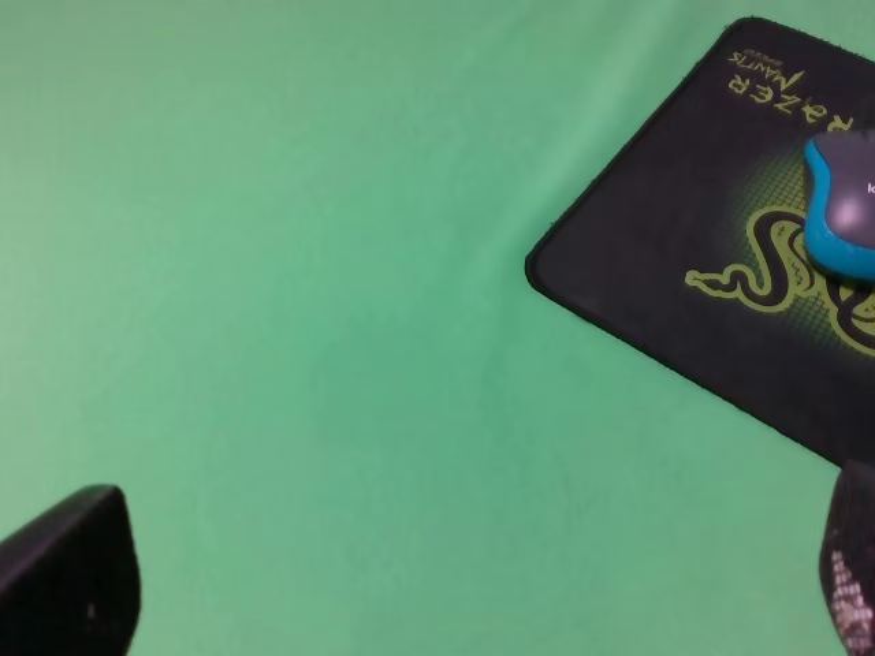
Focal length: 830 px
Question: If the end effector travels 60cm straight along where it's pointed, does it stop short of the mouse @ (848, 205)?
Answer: No

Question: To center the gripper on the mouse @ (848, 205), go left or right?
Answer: Right

